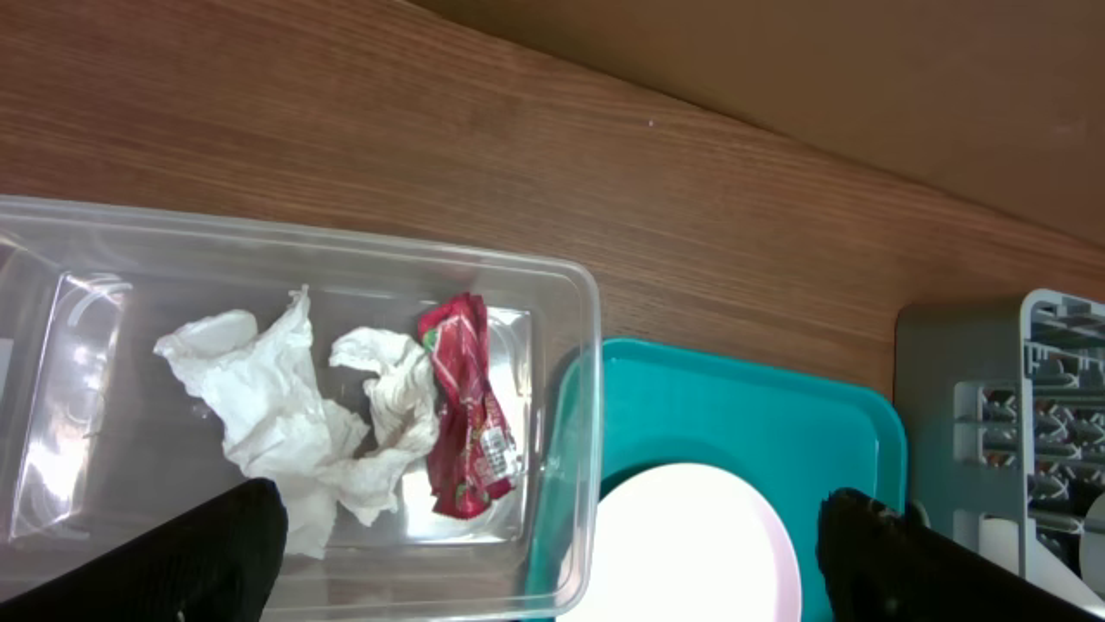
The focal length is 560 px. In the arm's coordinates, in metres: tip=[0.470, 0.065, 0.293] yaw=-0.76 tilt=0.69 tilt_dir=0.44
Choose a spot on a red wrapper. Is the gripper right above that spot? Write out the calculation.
Red wrapper: pixel (473, 456)
Going straight down, the gripper lands at: (432, 439)
Offset right in the image: about 0.025 m
Offset up in the image: about -0.011 m
Image right, in the arm's axes = (cos(yaw), sin(yaw)) = (cos(-0.76), sin(-0.76)) = (0.725, -0.689)
Image up, in the arm's axes = (-sin(yaw), cos(yaw)) = (0.689, 0.725)
Move = offset right * image right + offset up * image up = 0.025 * (0.725, -0.689) + (-0.011) * (0.689, 0.725) = (0.011, -0.025) m
New position = tip + move = (0.470, 0.065) + (0.011, -0.025) = (0.481, 0.040) m
Length of the move = sqrt(0.011^2 + (-0.025)^2) = 0.027 m
Lined up (within 0.02 m)? 0.027 >= 0.02, so no
